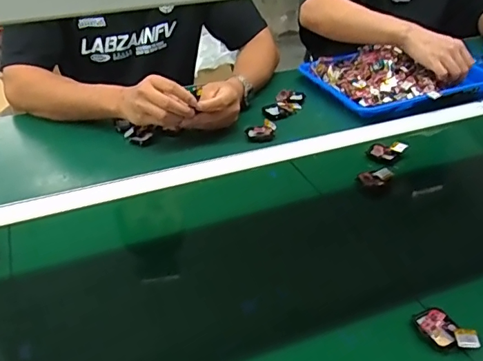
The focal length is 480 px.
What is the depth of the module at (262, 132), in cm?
82.2
